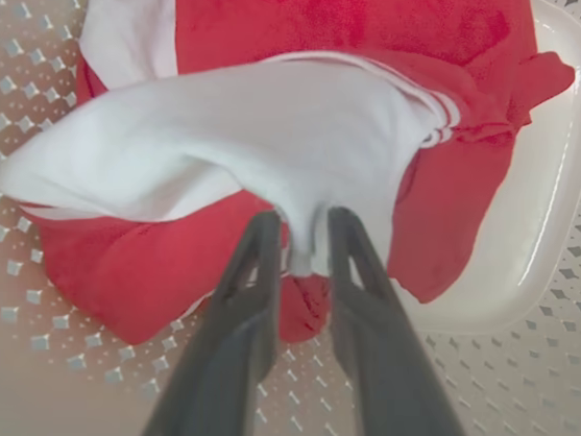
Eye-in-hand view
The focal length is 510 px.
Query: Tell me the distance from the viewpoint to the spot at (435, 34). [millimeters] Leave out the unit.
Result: 199
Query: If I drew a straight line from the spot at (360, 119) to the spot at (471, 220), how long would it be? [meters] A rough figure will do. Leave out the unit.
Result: 0.10
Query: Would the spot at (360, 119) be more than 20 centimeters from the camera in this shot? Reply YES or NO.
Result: NO
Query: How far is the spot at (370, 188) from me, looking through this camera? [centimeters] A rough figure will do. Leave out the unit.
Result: 13
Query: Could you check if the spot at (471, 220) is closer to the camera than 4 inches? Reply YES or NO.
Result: NO
